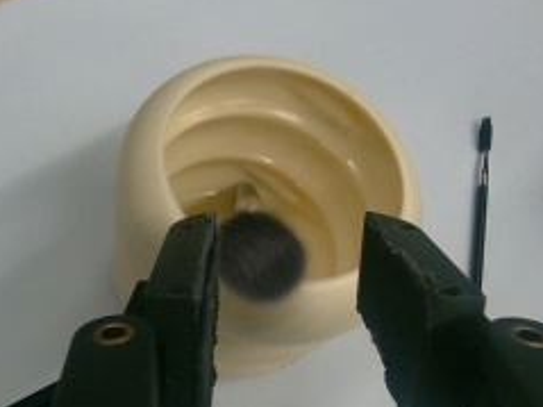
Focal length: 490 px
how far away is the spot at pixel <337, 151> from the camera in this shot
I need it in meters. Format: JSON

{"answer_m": 0.196}

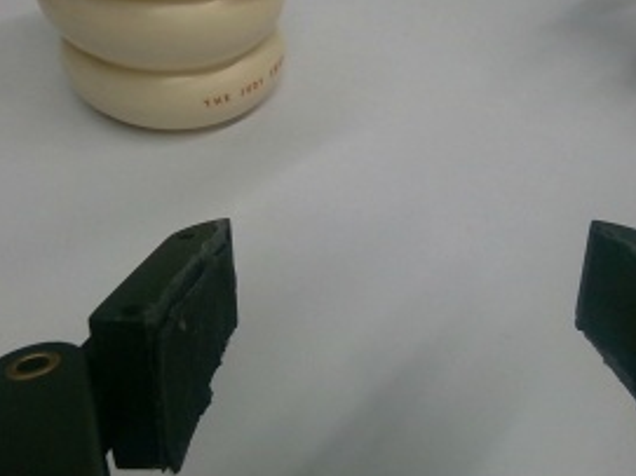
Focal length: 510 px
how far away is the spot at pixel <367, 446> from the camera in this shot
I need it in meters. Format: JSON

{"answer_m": 0.165}

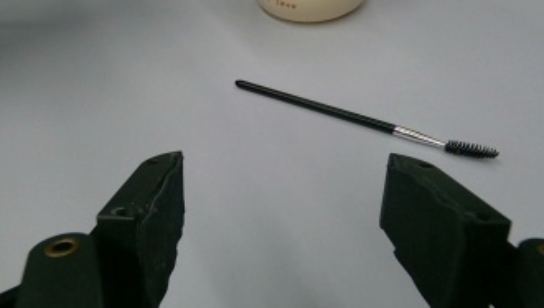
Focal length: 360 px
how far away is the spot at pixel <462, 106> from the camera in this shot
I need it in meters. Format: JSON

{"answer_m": 0.239}

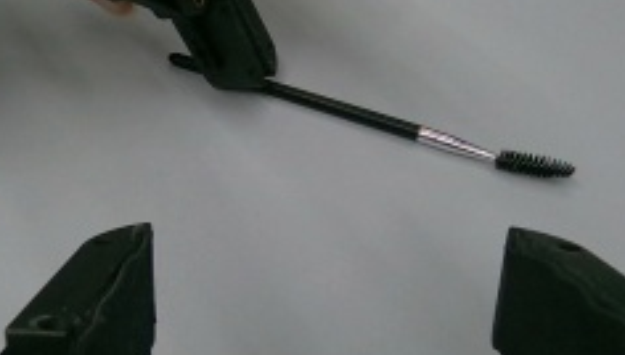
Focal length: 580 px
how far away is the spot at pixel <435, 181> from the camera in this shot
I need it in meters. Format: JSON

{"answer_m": 0.216}

